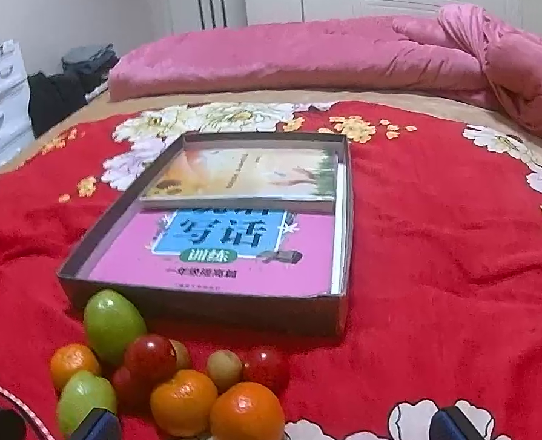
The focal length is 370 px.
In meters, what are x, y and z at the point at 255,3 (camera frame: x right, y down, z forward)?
(-0.119, -1.626, 2.416)

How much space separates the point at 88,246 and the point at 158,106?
21.78 inches

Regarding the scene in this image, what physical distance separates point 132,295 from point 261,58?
2.313 feet

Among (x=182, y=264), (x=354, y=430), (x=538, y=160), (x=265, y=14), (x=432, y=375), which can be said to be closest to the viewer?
(x=354, y=430)

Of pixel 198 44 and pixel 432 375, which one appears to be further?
pixel 198 44

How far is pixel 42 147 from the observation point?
64.5 centimetres

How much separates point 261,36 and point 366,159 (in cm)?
61.5

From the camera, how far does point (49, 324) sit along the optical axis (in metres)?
0.256

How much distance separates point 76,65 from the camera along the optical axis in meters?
1.974

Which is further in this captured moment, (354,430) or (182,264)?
(182,264)

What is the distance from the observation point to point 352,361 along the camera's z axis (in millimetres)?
214

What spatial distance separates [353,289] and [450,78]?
69.4 centimetres

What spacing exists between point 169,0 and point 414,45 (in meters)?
3.059

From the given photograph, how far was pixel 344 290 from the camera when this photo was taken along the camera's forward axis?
0.737 ft

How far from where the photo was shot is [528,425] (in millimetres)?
156

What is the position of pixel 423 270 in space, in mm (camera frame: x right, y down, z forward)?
(123, 37, 281)

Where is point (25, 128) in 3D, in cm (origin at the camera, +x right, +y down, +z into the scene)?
(-108.6, -47.6, 138.1)

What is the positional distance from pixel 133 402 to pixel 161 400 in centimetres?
2.9

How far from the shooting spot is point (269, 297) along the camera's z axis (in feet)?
0.741

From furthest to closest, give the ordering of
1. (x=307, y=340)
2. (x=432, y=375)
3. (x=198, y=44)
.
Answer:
(x=198, y=44) → (x=307, y=340) → (x=432, y=375)

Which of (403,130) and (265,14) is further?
(265,14)

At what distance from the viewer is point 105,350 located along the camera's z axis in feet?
0.717

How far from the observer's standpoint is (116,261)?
31.8 centimetres
